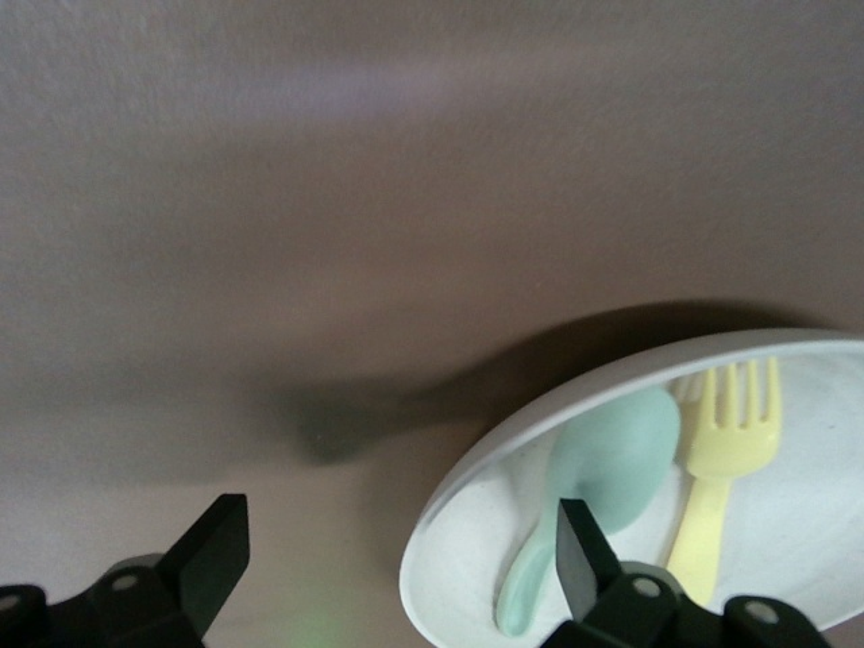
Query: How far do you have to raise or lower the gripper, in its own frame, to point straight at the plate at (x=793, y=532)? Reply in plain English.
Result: Go 0.026 m down.
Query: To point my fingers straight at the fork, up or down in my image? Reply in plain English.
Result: In the picture, up.
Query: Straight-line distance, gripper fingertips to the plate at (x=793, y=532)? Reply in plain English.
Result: 0.168 m, roughly.
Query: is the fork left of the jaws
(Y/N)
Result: N.
